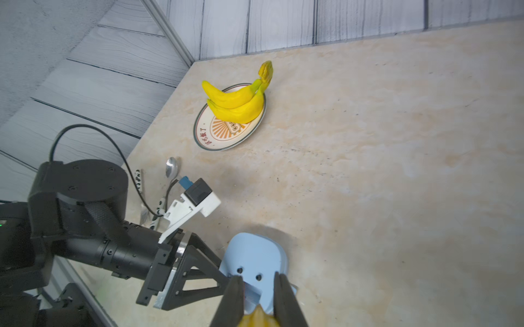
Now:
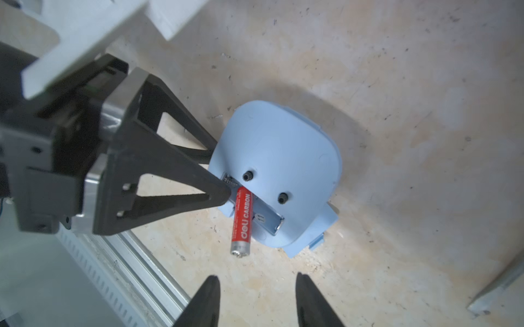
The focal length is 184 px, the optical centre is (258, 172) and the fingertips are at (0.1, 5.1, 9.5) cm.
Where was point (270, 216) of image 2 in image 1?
[255, 296]
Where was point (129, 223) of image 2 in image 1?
[179, 301]
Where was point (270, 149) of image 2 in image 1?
[248, 253]
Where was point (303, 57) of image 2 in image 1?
[260, 212]
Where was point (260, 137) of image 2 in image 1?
[243, 248]
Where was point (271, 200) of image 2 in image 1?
[253, 281]
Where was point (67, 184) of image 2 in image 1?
[166, 270]
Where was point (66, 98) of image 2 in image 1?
[170, 241]
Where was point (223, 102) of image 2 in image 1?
[224, 239]
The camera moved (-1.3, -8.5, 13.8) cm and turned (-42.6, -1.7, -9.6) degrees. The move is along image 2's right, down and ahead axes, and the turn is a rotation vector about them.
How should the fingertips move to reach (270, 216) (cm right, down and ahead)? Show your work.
In image 1: (255, 296)
Lens distortion: small, but non-square pixels can throw off triangulation
Depth ≈ 13.9 cm
Right of the camera ≈ 0.9 cm
Down from the camera ≈ 3.1 cm
Offset = (right, down, depth) − fingertips = (0.9, 3.1, 13.9) − (0.1, 5.1, 9.5) = (0.8, -2.0, 4.4) cm
Between the fingers? no
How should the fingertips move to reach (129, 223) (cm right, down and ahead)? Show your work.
In image 1: (179, 301)
Lens distortion: small, but non-square pixels can throw off triangulation
Depth ≈ 10.8 cm
Right of the camera ≈ -7.6 cm
Down from the camera ≈ 2.8 cm
Offset = (right, down, depth) − fingertips = (-7.6, 2.8, 10.8) − (0.1, 5.1, 9.5) = (-7.7, -2.3, 1.3) cm
Between the fingers? no
